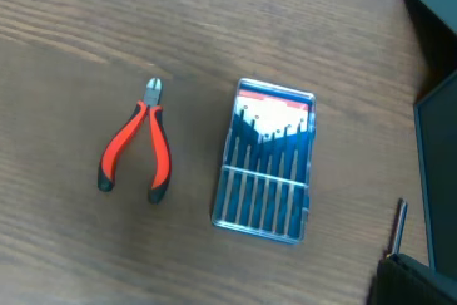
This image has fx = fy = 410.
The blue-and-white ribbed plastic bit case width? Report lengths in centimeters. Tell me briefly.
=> Roughly 7.1 cm.
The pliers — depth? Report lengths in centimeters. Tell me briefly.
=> Close to 33.4 cm.
